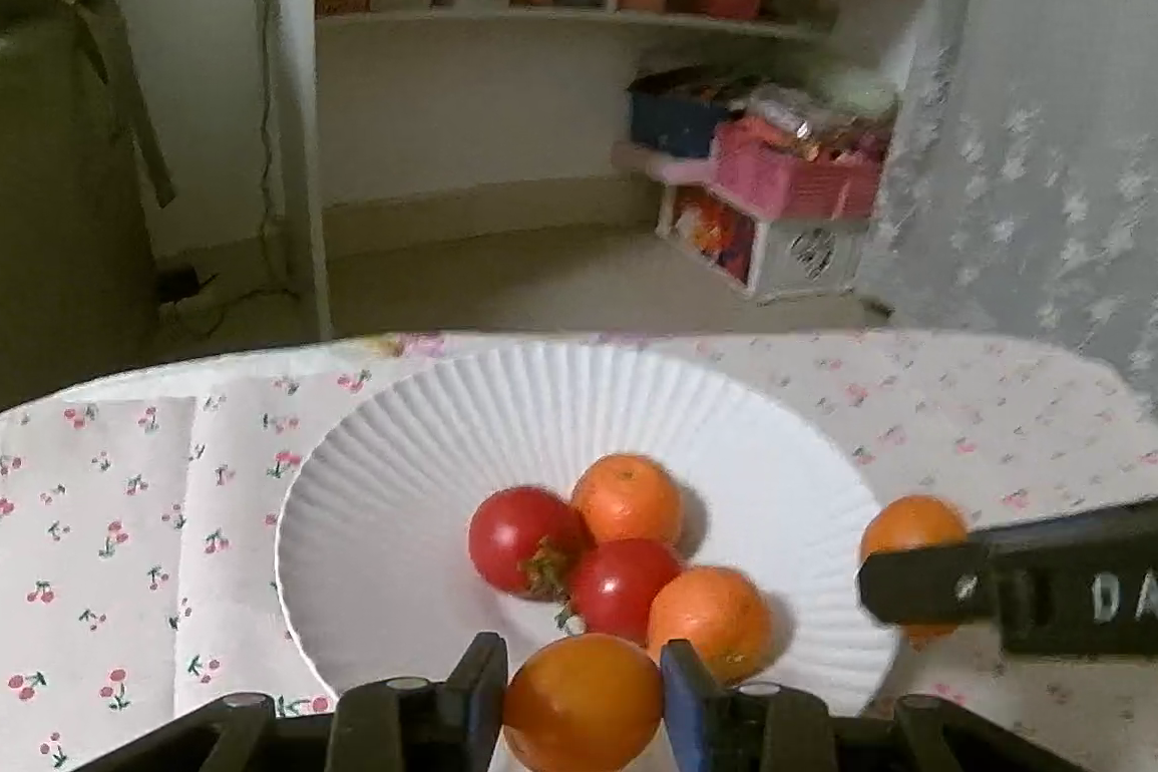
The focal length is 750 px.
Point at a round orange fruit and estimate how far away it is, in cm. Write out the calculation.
Pixel: (624, 494)
Opposite edges: (571, 497), (682, 500)
Apparent size = sqrt((682 - 571)^2 + (500 - 497)^2) = 111 px
Real size: about 3.9 cm
Depth = focal length * real size / apparent size = 750 * 3.9 / 111 = 26.4 cm
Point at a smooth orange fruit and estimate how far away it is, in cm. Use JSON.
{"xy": [585, 703], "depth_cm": 13.4}
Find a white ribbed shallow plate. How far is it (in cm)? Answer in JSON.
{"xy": [384, 594], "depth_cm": 23.5}
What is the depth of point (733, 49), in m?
1.256
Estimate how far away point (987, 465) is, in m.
0.362
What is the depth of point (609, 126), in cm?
130.2
